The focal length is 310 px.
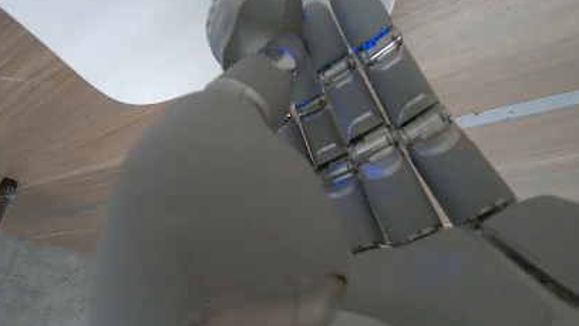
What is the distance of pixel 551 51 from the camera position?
0.21 metres

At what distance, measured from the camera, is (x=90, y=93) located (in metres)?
0.27

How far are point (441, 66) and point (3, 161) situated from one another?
494mm

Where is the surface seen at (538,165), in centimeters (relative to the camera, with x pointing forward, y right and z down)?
(33.4, 25.7, 0.3)

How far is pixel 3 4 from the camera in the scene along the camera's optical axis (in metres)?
0.18

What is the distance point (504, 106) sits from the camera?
0.26m

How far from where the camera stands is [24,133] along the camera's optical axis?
1.071 ft

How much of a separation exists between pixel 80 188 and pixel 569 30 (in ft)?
1.78

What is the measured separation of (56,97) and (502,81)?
1.192 ft

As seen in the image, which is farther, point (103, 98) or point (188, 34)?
point (103, 98)

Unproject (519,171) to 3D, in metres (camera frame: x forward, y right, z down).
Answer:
(0.346, 0.247, 0.009)

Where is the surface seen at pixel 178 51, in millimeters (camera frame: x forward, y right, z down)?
(201, -71, -65)

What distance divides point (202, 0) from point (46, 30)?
10.2 cm

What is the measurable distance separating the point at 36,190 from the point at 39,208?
8.8cm

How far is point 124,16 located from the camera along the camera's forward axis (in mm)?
182

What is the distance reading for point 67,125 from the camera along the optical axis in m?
0.31

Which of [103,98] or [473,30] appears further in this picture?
[103,98]

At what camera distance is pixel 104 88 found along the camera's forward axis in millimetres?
227

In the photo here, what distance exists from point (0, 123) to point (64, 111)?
8.5 centimetres

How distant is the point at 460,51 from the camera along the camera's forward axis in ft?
0.70
